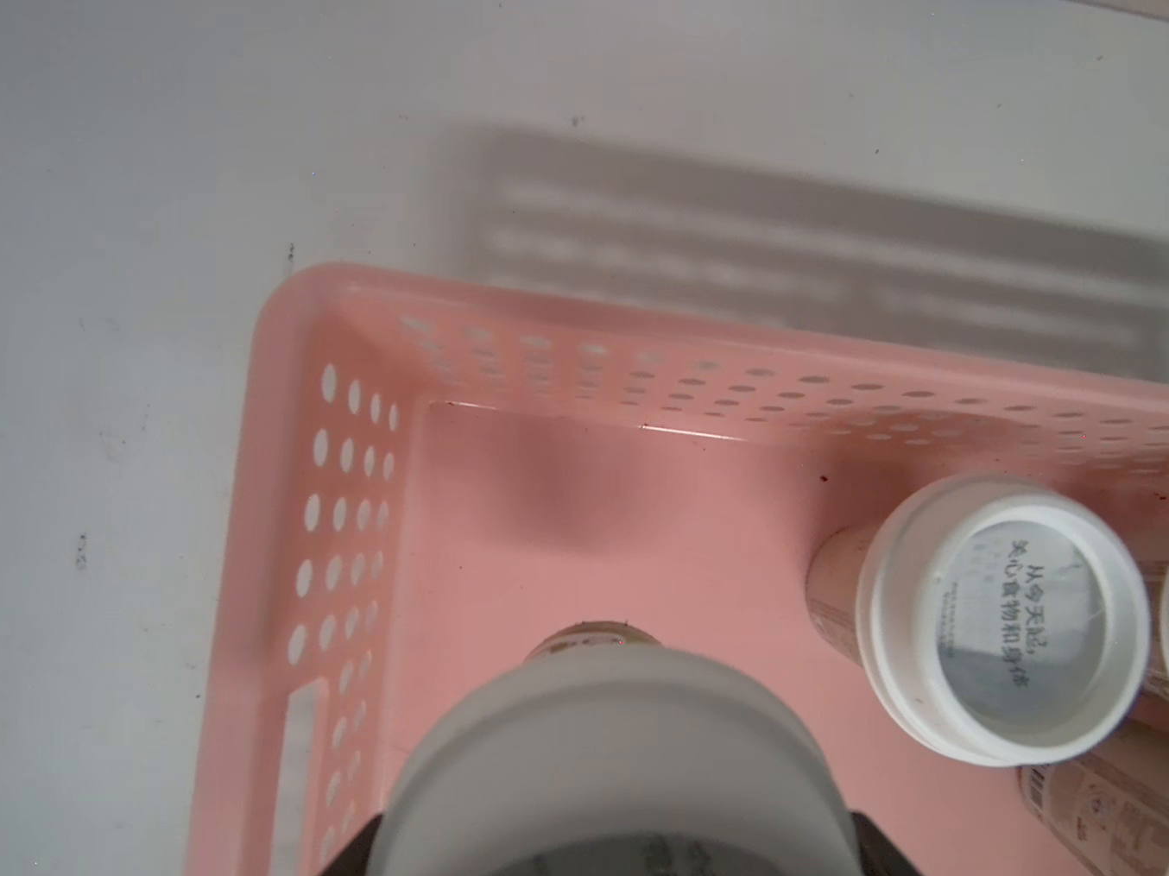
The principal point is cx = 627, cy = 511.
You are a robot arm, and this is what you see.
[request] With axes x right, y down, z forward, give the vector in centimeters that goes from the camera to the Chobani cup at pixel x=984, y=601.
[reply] (9.4, 2.3, 14.9)
